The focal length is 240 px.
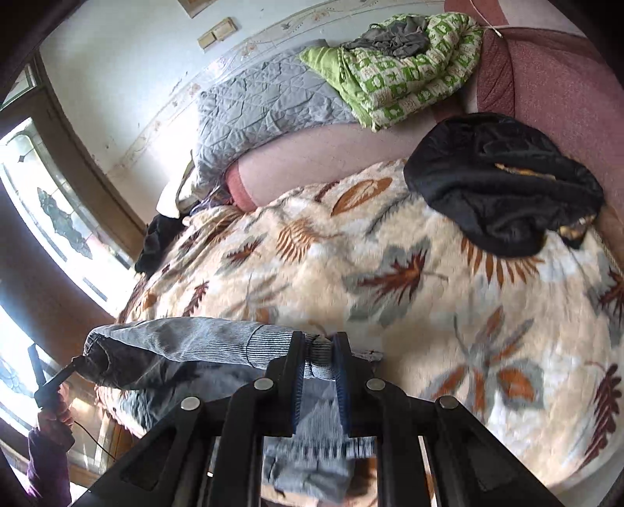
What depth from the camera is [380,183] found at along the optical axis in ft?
1.71

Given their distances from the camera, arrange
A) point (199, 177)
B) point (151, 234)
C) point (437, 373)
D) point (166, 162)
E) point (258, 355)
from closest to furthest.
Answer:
point (258, 355) → point (437, 373) → point (199, 177) → point (151, 234) → point (166, 162)

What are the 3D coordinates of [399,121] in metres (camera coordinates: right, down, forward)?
(0.206, -0.379, 0.479)

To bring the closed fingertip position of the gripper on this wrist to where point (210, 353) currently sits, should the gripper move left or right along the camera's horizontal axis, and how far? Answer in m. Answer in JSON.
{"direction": "left", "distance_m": 0.088}

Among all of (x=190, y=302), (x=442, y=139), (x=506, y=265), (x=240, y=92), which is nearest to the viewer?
(x=506, y=265)

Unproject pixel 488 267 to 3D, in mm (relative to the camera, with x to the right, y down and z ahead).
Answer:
(235, -11, 266)

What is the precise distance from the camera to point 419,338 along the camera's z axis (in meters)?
0.25

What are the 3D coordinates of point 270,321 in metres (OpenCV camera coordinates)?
(-0.076, 0.077, 0.385)

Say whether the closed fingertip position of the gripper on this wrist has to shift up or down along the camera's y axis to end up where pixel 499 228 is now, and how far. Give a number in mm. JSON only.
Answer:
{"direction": "up", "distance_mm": 102}

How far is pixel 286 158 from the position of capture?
663mm

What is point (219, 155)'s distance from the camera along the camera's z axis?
2.236ft

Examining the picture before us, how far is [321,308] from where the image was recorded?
0.35m

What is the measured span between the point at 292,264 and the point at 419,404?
1.326 feet

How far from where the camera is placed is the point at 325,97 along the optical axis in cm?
50.3

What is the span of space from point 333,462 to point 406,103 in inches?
26.54

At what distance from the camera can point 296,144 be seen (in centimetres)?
63.2

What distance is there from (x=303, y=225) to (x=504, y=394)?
48.5 cm

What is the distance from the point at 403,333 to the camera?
26.7 centimetres

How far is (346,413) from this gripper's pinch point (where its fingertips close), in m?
0.06

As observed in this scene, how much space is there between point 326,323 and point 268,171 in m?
0.56

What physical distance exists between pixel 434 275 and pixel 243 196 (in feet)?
2.25

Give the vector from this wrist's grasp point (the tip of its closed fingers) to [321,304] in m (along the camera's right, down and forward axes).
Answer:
(0.006, 0.008, 0.231)

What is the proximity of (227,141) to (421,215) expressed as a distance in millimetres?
624

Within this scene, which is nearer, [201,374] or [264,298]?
[201,374]

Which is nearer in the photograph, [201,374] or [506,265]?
[506,265]

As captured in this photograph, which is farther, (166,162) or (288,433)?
(166,162)

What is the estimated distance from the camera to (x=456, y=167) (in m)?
0.33
